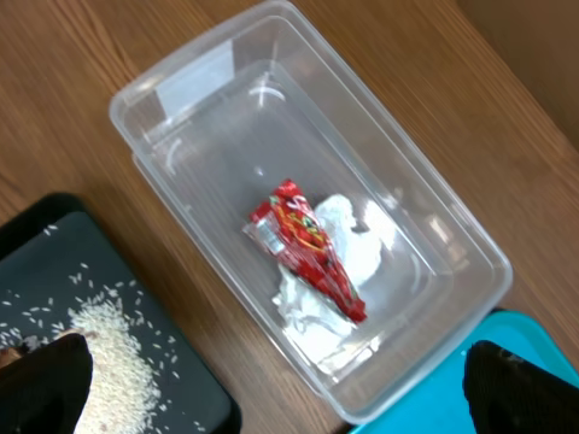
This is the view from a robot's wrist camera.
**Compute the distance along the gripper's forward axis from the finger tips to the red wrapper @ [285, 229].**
9.1 in along the approach axis.

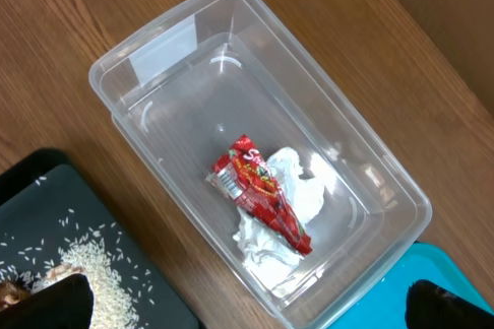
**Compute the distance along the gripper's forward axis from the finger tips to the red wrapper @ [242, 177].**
9.1 in along the approach axis.

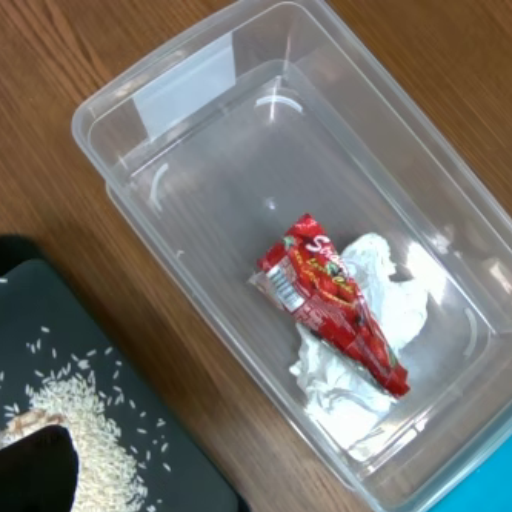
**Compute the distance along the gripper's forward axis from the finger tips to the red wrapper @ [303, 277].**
9.2 in along the approach axis.

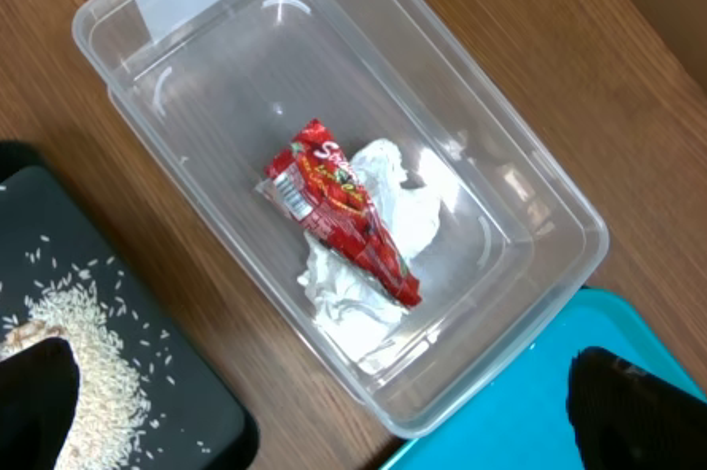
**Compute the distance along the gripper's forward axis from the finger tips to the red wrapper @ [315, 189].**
9.1 in along the approach axis.

